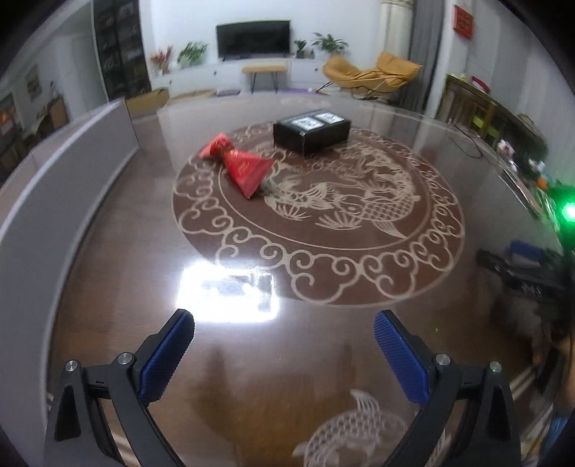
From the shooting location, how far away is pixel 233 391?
108 millimetres

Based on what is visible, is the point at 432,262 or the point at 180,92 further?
the point at 180,92

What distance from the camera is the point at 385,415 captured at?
0.094 m

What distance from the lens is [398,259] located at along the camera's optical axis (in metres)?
0.164

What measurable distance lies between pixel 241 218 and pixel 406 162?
9.55 inches

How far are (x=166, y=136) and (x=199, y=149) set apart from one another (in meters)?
0.112

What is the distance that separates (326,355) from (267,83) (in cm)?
269.3

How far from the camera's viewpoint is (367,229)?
0.596 ft

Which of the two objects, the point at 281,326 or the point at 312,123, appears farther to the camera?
the point at 312,123

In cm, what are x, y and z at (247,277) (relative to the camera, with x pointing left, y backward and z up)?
(2.4, -15.4, -2.2)

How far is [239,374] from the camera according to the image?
0.375ft

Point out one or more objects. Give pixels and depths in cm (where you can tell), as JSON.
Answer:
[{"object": "round dragon-and-fish medallion", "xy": [316, 211], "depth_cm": 19.3}, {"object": "grey panel", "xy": [72, 172]}, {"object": "glossy brown table", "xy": [125, 252], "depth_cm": 16.6}, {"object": "black box", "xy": [312, 131], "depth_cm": 23.2}, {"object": "red pouch", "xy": [239, 163], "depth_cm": 20.7}]

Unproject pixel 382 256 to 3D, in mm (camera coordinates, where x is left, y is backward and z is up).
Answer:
(-82, -165, -8)

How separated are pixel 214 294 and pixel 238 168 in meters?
0.127

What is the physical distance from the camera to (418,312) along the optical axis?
0.135 m

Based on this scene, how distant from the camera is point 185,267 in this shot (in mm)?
158

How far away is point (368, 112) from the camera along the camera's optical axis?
0.374 meters

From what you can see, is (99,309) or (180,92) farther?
(180,92)
